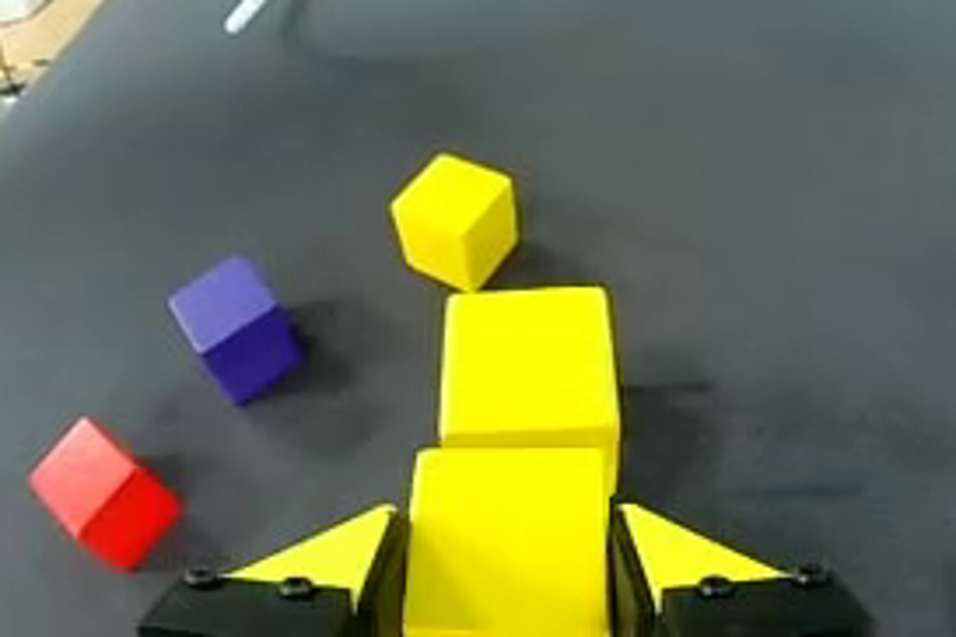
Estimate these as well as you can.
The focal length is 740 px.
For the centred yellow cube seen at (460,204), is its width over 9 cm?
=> no
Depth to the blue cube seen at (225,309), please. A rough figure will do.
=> 22 cm
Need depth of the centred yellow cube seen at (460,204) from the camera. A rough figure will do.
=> 24 cm
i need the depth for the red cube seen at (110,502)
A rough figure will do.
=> 17 cm
